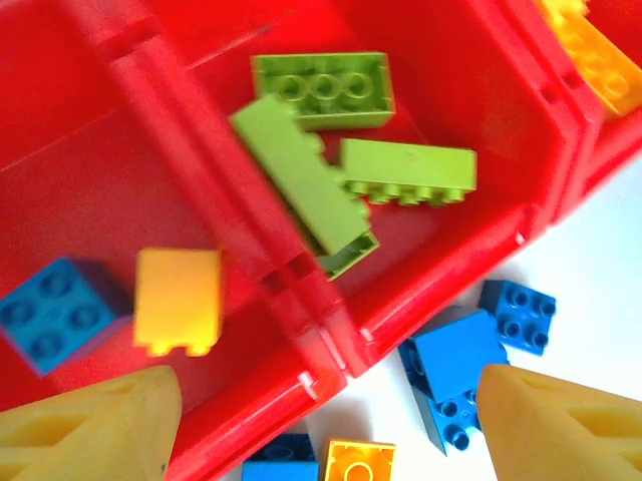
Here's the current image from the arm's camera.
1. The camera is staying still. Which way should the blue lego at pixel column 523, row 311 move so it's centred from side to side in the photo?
Left
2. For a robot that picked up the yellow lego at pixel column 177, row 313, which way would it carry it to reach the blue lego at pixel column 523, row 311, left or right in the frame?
Right
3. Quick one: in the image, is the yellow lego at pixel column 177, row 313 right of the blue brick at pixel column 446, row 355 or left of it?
Left
